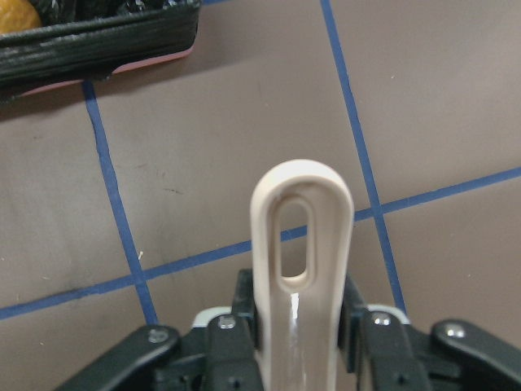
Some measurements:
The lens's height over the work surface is 362 mm.
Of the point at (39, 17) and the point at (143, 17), the point at (143, 17) is higher.
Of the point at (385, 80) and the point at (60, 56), the point at (385, 80) is lower.
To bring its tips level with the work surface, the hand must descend 206 mm.
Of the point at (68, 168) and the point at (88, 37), the point at (88, 37) is higher.
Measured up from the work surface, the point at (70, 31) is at 90 mm.
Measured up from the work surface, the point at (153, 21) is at 83 mm.
